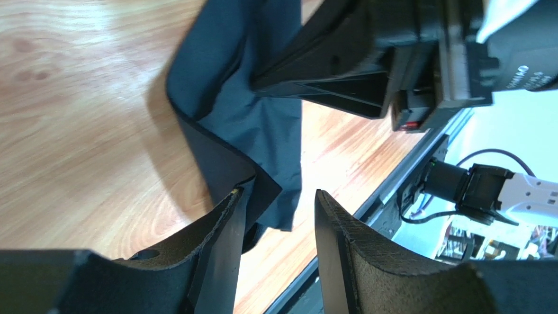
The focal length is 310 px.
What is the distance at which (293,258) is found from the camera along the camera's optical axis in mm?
312

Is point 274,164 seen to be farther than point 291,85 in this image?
Yes

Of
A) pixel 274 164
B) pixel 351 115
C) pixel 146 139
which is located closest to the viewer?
pixel 146 139

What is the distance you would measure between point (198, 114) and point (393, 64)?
0.366ft

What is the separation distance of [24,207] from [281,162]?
0.155 meters

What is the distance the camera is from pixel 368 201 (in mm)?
418

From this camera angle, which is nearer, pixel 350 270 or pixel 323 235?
pixel 350 270

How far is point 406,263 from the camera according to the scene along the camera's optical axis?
0.063 metres

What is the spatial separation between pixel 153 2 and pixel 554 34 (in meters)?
0.157

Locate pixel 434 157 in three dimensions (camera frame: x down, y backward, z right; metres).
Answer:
(0.002, -0.545, 0.278)

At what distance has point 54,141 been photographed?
0.130m

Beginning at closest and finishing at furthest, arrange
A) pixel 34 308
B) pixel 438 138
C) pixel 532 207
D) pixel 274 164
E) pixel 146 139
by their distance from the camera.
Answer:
1. pixel 34 308
2. pixel 146 139
3. pixel 274 164
4. pixel 532 207
5. pixel 438 138

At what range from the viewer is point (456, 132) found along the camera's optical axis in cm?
65.5

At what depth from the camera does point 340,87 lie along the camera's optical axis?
16.5cm

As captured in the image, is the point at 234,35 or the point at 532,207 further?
the point at 532,207

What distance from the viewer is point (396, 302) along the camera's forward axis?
4.9cm

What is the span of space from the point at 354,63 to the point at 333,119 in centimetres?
17.1

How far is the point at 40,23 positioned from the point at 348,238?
0.439 ft

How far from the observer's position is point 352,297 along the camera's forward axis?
0.219 ft

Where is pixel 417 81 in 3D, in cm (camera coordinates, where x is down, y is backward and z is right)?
(-3.0, -12.1, 5.5)

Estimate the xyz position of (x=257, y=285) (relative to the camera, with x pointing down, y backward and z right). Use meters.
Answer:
(0.118, -0.281, -0.020)

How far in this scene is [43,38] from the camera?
0.382 feet

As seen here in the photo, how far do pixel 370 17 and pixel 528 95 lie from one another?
775mm
